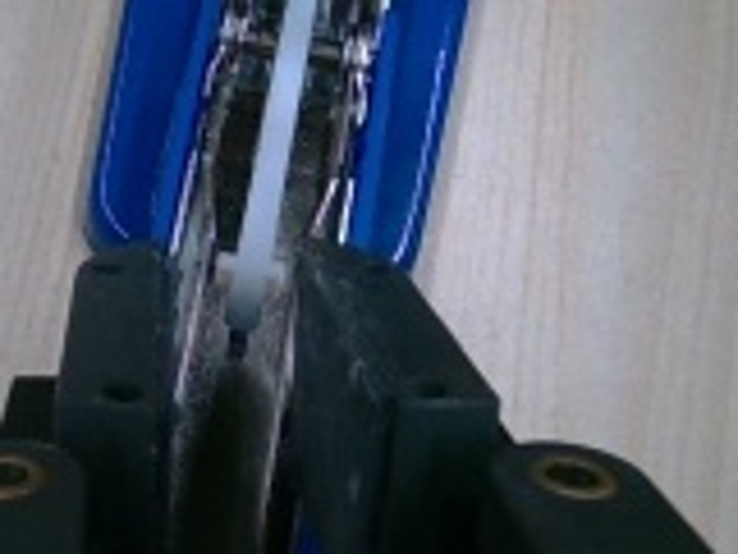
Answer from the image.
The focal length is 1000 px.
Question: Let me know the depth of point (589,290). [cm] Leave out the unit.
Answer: 16.2

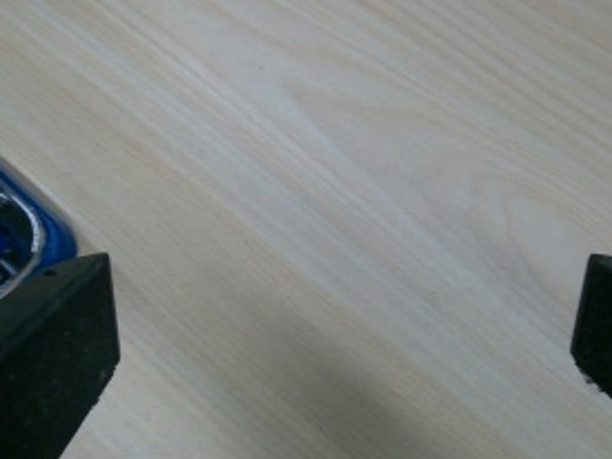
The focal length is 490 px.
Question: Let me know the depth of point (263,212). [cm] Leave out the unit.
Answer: 17.1

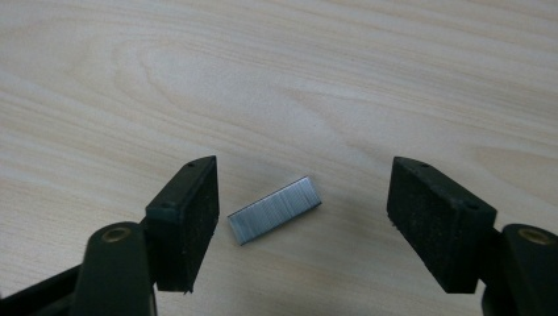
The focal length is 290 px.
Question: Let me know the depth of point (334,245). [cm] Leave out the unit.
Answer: 11.9

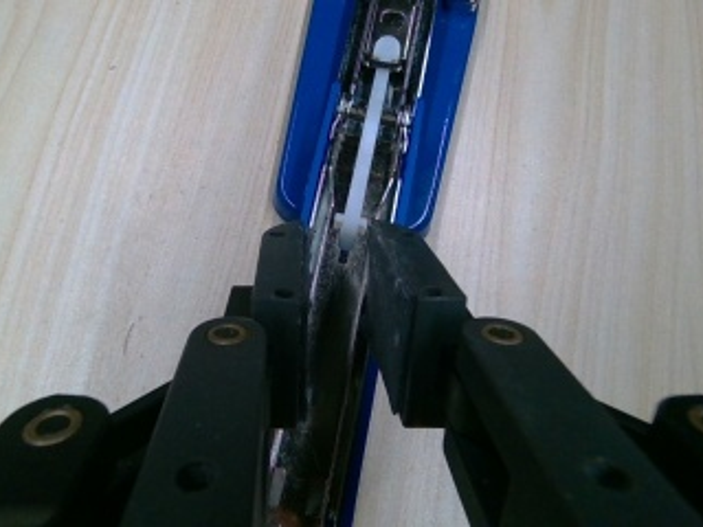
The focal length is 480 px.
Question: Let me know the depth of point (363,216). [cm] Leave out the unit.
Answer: 10.8

